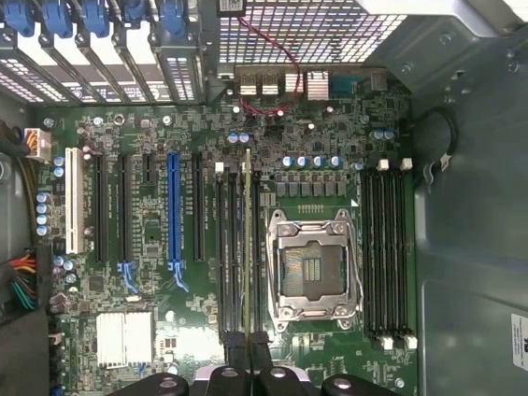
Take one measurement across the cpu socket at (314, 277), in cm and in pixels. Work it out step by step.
Physical size ≈ 8.3 cm
Edges: (312, 220), (316, 319)
Apparent size = √((316 - 312)² + (319 - 220)²) = 99 px
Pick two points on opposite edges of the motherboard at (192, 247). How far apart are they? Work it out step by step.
Physical size ≈ 30.5 cm
Edges: (54, 253), (413, 240)
Apparent size = √((413 - 54)² + (253 - 240)²) = 359 px
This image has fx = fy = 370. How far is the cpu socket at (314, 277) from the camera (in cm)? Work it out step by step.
Distance = focal length × physical size / apparent size = 370 × 8.3 / 99 = 31.0 cm
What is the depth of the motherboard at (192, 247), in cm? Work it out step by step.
Distance = focal length × physical size / apparent size = 370 × 30.5 / 359 = 31.4 cm
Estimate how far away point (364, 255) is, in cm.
31.2
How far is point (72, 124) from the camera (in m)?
0.31
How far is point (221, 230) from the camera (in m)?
0.31
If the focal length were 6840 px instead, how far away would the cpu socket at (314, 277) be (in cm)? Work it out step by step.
Distance = focal length × physical size / apparent size = 6840 × 8.3 / 99 = 573.5 cm
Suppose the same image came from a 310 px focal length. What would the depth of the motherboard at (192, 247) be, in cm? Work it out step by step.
Distance = focal length × physical size / apparent size = 310 × 30.5 / 359 = 26.3 cm
